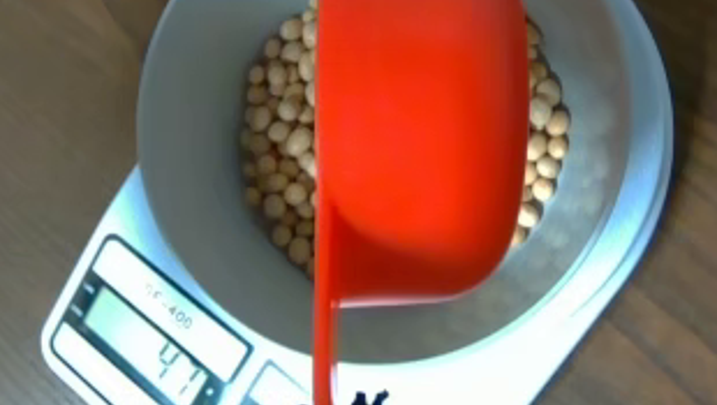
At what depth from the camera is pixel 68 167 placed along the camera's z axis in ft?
0.965

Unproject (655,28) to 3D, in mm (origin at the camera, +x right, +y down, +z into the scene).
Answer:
(94, -55, 244)

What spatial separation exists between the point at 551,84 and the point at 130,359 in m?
0.173

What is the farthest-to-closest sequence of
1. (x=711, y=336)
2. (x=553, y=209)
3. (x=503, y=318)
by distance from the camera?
1. (x=711, y=336)
2. (x=553, y=209)
3. (x=503, y=318)

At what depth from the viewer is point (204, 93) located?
0.212 meters

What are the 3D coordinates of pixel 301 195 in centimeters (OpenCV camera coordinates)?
(-1.7, -0.2, 21.9)

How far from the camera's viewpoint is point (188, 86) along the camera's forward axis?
0.205 metres

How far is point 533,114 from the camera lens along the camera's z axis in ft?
0.668

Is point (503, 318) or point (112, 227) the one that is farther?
point (112, 227)

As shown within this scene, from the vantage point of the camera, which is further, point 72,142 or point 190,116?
point 72,142

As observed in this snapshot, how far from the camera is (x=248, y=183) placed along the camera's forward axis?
0.224m

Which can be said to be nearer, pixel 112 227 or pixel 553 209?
pixel 553 209

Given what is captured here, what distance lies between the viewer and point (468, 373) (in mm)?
231

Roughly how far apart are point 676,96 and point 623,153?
0.298 ft

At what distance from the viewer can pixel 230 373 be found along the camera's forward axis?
0.253 meters

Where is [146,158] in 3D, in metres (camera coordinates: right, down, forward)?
(-0.055, -0.011, 0.192)

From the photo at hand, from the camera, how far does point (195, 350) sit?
256 mm

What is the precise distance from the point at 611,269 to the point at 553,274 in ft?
0.151

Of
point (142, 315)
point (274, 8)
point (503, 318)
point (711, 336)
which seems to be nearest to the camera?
point (503, 318)

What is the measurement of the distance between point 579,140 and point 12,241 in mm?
226

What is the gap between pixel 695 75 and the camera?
241 mm

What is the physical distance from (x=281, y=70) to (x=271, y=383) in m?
0.103
